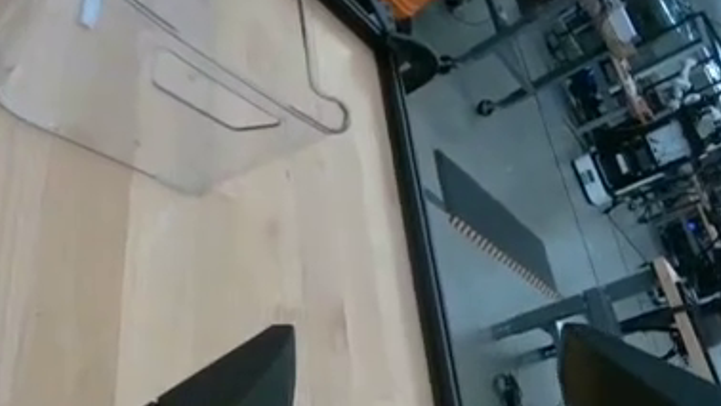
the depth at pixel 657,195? The depth is 4.369 metres.
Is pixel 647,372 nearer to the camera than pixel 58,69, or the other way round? It looks like pixel 647,372 is nearer.
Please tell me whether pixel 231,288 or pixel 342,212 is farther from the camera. Pixel 342,212 is farther.
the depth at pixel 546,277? Depth: 3.734 metres.
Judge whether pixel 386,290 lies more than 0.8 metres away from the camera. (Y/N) N
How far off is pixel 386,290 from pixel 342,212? Somewhere around 0.076 metres.
